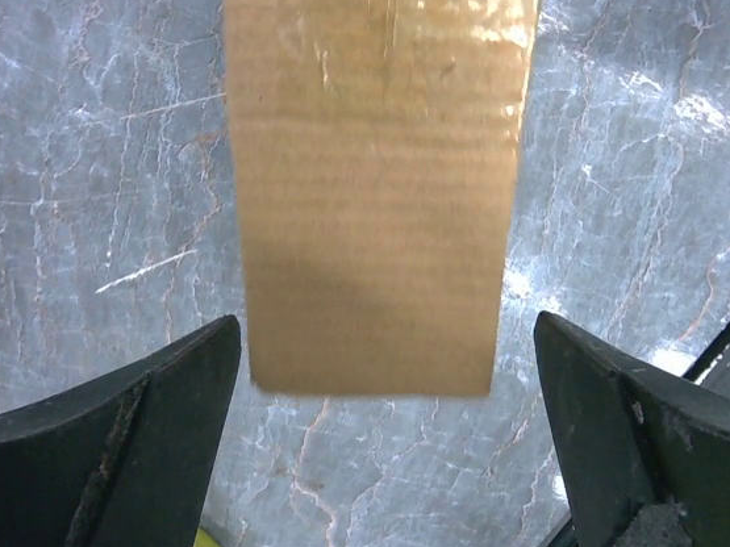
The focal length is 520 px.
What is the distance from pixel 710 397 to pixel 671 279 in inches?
9.00

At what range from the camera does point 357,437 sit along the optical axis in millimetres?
333

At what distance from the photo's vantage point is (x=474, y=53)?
0.08 metres

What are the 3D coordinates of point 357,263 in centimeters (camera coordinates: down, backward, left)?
(-0.2, -9.7, 0.1)

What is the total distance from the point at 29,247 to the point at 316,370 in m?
0.27

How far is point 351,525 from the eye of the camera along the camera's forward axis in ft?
1.18

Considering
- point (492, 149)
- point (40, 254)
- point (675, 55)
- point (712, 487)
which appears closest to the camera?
point (712, 487)

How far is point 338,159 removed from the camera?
9.0cm

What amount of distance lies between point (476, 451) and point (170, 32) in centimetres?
29.8

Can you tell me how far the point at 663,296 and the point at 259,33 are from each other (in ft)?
0.92

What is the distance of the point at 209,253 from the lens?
0.968 feet

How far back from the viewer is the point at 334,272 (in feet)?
0.32

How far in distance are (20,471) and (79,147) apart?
0.844 feet

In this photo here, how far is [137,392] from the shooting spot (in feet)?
0.30

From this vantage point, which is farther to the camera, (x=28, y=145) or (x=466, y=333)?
(x=28, y=145)

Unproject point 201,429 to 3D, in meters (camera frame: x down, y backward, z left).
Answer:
(0.036, -0.122, 0.038)

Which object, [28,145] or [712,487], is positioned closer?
[712,487]

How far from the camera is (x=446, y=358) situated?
0.10 m

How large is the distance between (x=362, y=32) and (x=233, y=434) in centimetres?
30.6

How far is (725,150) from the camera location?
255 mm

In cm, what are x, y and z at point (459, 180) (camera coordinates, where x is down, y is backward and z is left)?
(-1.7, -9.1, -1.7)

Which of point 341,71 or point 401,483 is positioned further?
point 401,483

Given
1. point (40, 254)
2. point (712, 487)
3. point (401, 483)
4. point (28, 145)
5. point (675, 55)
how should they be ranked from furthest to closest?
point (401, 483)
point (40, 254)
point (28, 145)
point (675, 55)
point (712, 487)
